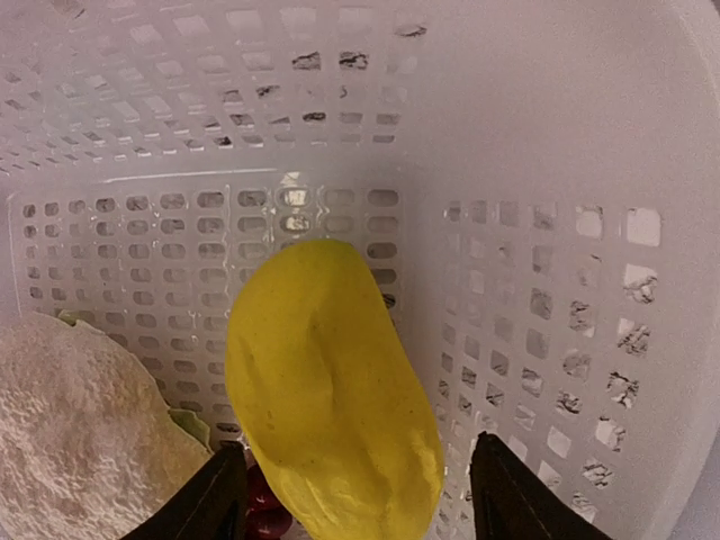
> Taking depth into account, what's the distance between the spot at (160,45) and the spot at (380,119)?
approx. 2.5 in
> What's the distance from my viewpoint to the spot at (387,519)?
approx. 3.6 in
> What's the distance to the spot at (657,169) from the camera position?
approx. 2.0 in
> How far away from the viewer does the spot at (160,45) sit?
approx. 2.6 in
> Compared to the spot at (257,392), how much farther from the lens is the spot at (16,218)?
approx. 1.8 in
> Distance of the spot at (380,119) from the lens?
approx. 4.2 in
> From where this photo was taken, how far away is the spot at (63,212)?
approx. 5.4 in
